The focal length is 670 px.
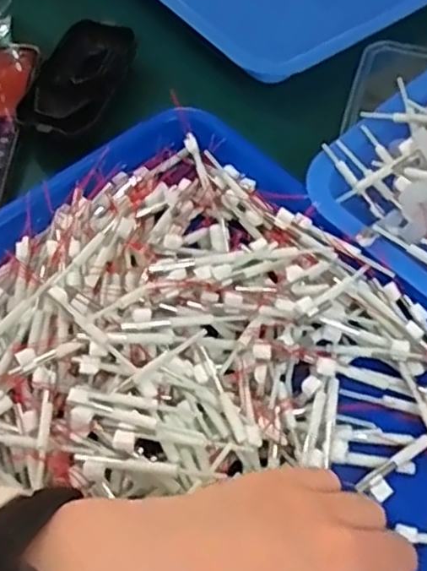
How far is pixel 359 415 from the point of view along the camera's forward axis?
0.335 metres

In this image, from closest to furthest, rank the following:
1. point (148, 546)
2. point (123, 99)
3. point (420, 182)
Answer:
1. point (148, 546)
2. point (420, 182)
3. point (123, 99)

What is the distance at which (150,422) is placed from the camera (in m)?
0.296

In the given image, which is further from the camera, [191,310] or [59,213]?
[59,213]

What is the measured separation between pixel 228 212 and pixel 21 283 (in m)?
0.126

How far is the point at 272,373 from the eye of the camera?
1.084ft

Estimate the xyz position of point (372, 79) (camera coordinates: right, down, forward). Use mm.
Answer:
(117, -152, 490)

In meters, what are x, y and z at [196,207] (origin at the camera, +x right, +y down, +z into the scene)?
(-0.010, -0.046, 0.388)

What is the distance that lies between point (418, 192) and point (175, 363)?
6.21 inches

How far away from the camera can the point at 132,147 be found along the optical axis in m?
0.394

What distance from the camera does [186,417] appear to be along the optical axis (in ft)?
1.017

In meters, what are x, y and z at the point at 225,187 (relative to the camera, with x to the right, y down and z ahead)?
(0.007, -0.058, 0.391)

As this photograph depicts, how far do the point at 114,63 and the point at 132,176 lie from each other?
0.312 ft

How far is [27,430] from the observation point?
302 millimetres

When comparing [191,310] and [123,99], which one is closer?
[191,310]

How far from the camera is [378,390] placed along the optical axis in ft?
1.127

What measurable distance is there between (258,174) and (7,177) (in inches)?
6.17

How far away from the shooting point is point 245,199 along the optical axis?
1.262ft

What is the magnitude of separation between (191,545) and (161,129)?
0.250m

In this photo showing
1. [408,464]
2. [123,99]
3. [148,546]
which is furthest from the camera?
[123,99]

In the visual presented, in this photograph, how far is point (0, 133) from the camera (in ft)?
1.373

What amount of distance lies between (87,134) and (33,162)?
0.041 meters
